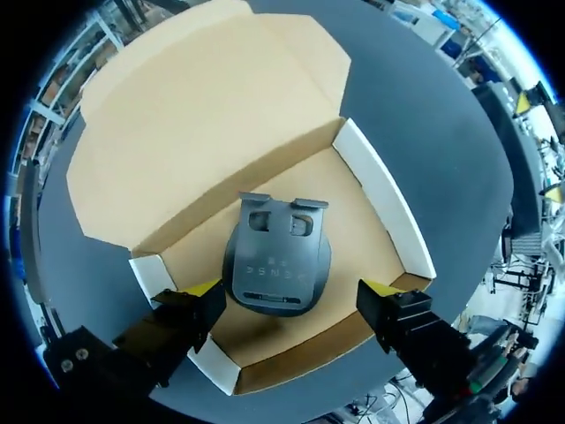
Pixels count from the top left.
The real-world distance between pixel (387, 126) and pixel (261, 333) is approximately 24.5 cm.
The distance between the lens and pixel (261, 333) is 14.5 cm.
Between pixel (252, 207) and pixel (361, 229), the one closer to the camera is pixel (252, 207).
